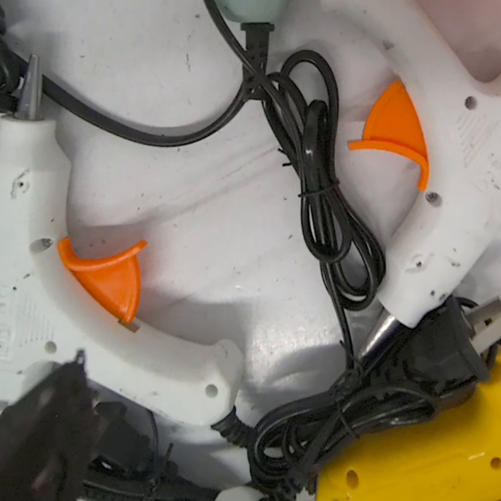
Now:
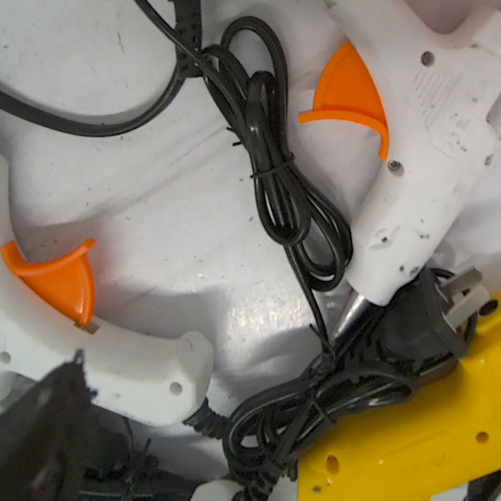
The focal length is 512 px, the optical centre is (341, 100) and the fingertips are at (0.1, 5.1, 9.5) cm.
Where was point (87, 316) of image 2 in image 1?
[131, 315]
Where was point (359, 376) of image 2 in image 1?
[385, 393]
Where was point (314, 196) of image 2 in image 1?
[354, 219]
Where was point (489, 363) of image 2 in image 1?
out of view
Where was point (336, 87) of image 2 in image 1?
[385, 121]
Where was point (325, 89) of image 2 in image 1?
[374, 122]
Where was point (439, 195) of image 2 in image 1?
[472, 227]
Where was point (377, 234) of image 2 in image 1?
[412, 258]
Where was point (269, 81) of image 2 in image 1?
[322, 109]
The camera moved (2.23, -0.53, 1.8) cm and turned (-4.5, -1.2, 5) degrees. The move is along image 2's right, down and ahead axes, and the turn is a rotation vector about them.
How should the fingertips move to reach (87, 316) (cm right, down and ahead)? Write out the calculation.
Same point in image 1: (131, 315)
Lens distortion: small
Corrected for the turn = (131, 315) rotated by (4.5, 1.2, -5) degrees = (167, 284)
Shift in x = 167 - 87 = 80 px
Pixels from centre = 167 - 341 = -174 px
Depth = (focal length * move right - pixels from centre * move ahead) / shift = (512 * 2.23 - (-174) * 1.8) / 80 = (1141.76 - (-313.2)) / 80 = 1454.96 / 80 = 18.2 cm
Right of the camera ~ -9.0 cm
Down from the camera ~ 7.1 cm
From the fingertips = (right, down, depth) - fingertips = (-9.0, 7.1, 18.2) - (0.1, 5.1, 9.5) = (-9.1, 2.0, 8.7) cm
Between the fingers? no
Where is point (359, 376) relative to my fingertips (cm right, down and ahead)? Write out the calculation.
Same point in image 1: (385, 393)
Lens distortion: small
Corrected for the turn = (385, 393) rotated by (4.5, 1.2, -5) degrees = (417, 337)
Shift in x = 417 - 359 = 58 px
Pixels from centre = 417 - 341 = 76 px
Depth = (focal length * move right - pixels from centre * move ahead) / shift = (512 * 2.23 - 76 * 1.8) / 58 = (1141.76 - 136.8) / 58 = 1004.96 / 58 = 17.3 cm
Right of the camera ~ 0.6 cm
Down from the camera ~ 8.7 cm
From the fingertips = (right, down, depth) - fingertips = (0.6, 8.7, 17.3) - (0.1, 5.1, 9.5) = (0.5, 3.6, 7.8) cm
Between the fingers? no
